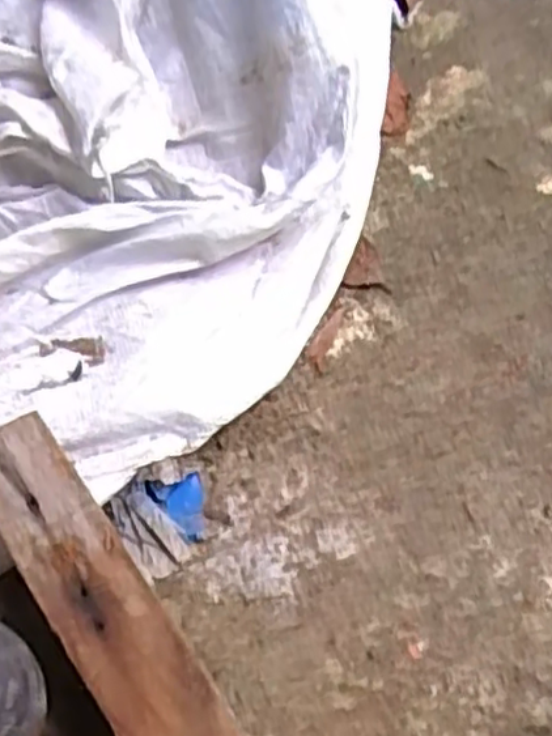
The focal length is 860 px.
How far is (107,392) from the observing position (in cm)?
61.9

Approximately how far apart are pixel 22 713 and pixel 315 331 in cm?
34.7

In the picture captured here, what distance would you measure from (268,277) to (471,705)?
356 millimetres

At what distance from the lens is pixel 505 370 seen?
2.200 ft

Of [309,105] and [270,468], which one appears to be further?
[309,105]

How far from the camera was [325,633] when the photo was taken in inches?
21.99

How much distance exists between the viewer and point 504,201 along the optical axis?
771 millimetres

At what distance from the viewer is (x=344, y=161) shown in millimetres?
707

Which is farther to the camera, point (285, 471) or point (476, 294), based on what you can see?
point (476, 294)

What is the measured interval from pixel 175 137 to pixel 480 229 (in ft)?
0.896

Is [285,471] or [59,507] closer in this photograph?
[59,507]

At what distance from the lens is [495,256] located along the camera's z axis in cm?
73.3

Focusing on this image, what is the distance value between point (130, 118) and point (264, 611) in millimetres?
398

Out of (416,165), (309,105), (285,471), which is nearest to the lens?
(285,471)

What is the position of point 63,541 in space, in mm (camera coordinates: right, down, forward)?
(-128, 106, 525)

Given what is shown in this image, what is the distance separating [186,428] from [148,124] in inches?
10.50

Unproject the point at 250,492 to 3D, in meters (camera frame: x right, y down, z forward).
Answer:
(-0.018, 0.090, 0.614)

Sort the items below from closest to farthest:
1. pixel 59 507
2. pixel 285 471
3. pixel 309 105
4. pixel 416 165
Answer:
pixel 59 507 → pixel 285 471 → pixel 309 105 → pixel 416 165

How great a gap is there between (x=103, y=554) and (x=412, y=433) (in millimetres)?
248

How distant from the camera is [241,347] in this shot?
65.2 cm

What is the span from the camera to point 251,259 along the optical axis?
69.2 cm

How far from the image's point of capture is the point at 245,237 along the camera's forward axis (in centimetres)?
65.9

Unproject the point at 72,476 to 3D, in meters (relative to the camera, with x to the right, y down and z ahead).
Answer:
(-0.127, 0.069, 0.548)
